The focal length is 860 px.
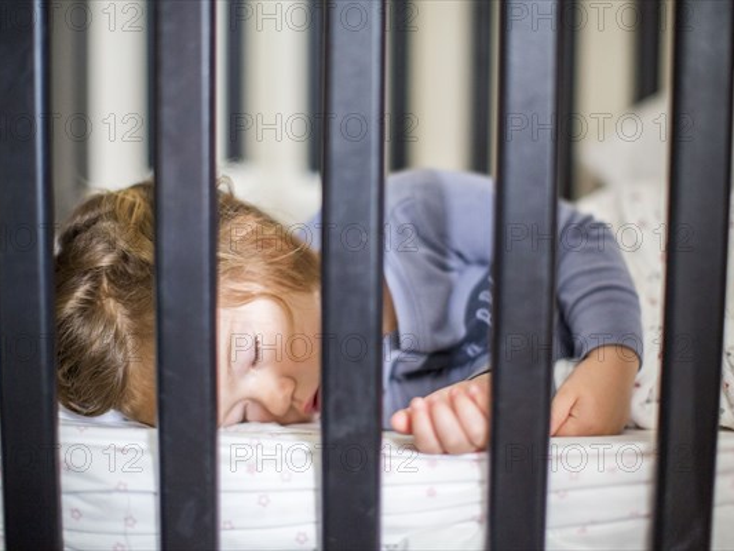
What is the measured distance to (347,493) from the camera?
1.98 feet

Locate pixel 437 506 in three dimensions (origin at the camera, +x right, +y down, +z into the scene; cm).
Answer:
(5, 18, 67)

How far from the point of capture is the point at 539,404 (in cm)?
59

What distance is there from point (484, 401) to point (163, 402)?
0.26 metres

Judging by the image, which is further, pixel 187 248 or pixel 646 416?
pixel 646 416

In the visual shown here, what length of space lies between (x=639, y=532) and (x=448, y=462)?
157mm

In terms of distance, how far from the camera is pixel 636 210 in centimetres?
125

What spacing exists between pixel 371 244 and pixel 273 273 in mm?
371

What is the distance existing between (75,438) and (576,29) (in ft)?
4.42

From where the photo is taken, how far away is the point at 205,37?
22.8 inches

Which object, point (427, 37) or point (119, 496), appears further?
point (427, 37)

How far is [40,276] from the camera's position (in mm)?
621

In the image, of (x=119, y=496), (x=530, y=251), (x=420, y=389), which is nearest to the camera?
(x=530, y=251)

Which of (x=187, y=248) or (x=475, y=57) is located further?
(x=475, y=57)

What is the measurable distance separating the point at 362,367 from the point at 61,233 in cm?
55

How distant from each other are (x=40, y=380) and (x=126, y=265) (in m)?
0.28

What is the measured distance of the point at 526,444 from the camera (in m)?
0.59

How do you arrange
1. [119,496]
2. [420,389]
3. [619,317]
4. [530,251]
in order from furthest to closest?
[420,389] > [619,317] > [119,496] > [530,251]

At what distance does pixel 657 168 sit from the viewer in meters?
1.43

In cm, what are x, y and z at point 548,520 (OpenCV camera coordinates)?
(15, 20, 68)

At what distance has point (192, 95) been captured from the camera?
58 cm

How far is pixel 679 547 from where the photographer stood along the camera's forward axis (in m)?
0.62

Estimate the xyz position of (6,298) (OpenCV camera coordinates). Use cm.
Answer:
(-26, 2, 63)
